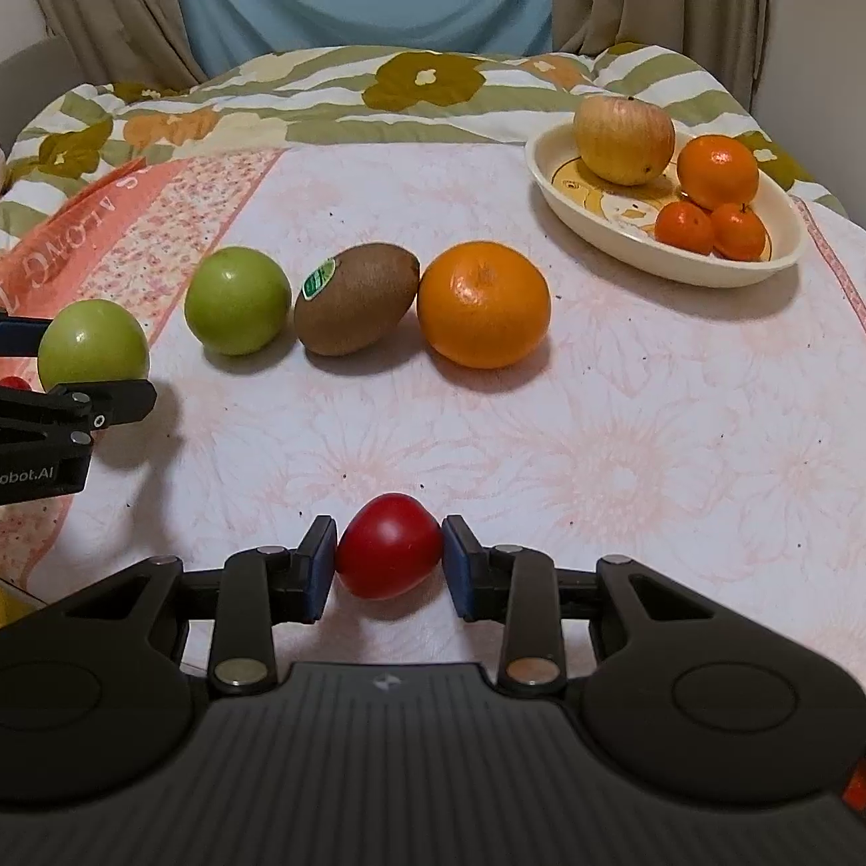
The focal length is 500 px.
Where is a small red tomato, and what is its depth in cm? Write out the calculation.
Pixel: (390, 545)
Endpoints: (348, 589), (427, 510)
Apparent size = √((427 − 348)² + (589 − 510)²) = 112 px
Physical size ≈ 3.3 cm
Distance = focal length × physical size / apparent size = 500 × 3.3 / 112 = 14.7 cm
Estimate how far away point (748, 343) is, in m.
0.21
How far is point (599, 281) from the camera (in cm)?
24.8
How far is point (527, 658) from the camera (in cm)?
5.9
